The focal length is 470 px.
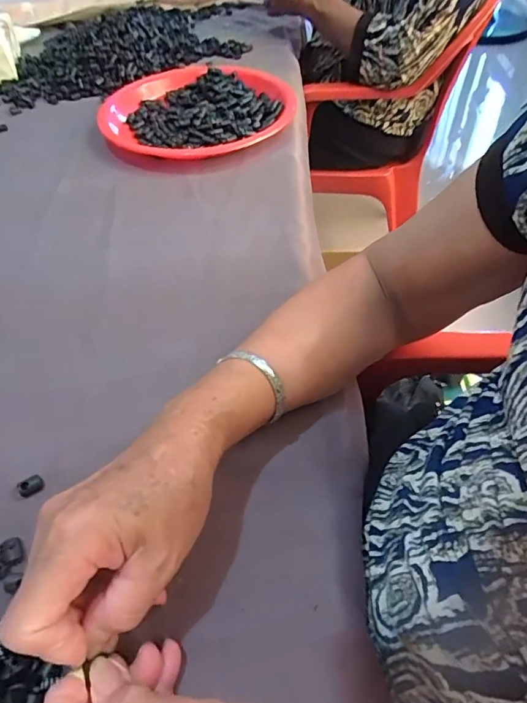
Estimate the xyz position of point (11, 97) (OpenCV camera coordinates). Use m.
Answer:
(-0.386, -0.387, 0.721)

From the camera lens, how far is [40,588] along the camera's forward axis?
0.201 m

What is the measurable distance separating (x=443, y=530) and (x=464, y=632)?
52 millimetres

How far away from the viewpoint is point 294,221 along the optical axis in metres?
0.513

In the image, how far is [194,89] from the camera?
678 millimetres

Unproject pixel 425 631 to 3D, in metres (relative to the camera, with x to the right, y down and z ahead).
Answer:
(0.090, 0.156, 0.263)

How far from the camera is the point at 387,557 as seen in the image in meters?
0.305

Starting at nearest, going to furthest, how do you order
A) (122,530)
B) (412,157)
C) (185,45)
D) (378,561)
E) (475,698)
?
(122,530) → (475,698) → (378,561) → (185,45) → (412,157)

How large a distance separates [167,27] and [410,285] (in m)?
0.783

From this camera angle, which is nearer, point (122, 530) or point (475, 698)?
point (122, 530)

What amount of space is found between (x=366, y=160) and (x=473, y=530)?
0.821 m

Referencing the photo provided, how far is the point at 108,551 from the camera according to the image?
0.215 meters

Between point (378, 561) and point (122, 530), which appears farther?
point (378, 561)

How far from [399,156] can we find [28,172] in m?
0.690

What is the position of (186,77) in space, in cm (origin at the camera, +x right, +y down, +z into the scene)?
(-11.6, -41.3, 71.2)

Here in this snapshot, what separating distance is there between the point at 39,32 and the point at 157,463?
1.021m

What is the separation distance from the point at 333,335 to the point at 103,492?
18.2cm

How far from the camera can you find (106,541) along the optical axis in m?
0.213

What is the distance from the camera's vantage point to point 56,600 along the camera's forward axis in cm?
20.2

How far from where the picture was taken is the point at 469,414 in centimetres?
31.8

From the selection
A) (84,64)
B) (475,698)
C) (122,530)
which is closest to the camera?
(122,530)

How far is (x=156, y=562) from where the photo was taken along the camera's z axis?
22.4cm
